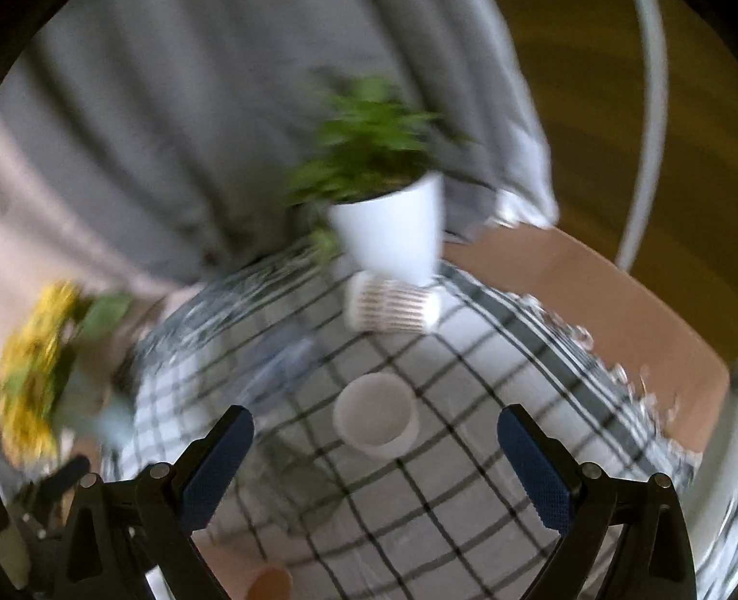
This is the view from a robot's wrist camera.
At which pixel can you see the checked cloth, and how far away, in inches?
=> (467, 497), 8.3 inches
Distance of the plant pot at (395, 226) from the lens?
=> 12.1 inches
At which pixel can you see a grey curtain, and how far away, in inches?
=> (177, 135), 11.6 inches
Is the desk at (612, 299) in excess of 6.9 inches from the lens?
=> yes
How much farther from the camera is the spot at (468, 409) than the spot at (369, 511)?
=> 1.8 inches
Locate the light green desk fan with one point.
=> I can't tell, because I don't see any light green desk fan.
